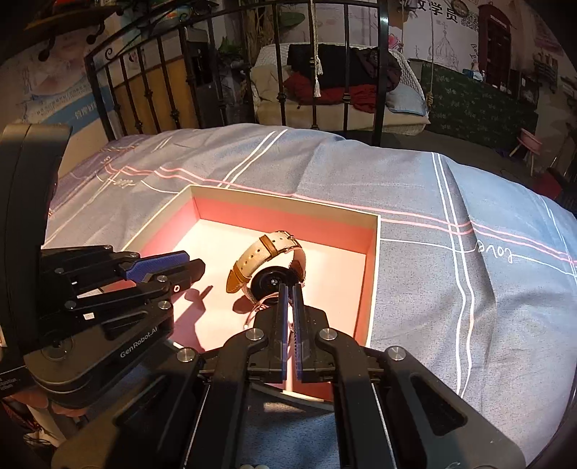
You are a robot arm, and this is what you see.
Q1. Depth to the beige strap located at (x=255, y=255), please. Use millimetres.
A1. 143 mm.

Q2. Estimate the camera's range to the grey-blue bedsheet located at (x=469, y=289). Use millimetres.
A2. 153 mm.

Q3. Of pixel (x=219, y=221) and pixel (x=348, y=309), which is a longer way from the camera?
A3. Pixel (x=219, y=221).

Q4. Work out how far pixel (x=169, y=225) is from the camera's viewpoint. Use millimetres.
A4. 205 mm.

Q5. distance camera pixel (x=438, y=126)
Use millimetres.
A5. 1646 mm.

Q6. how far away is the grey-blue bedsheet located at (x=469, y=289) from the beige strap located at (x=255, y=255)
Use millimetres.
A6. 197 mm.

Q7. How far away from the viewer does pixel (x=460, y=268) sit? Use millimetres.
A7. 176 mm.

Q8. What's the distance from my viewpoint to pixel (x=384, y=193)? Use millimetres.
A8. 265 mm.

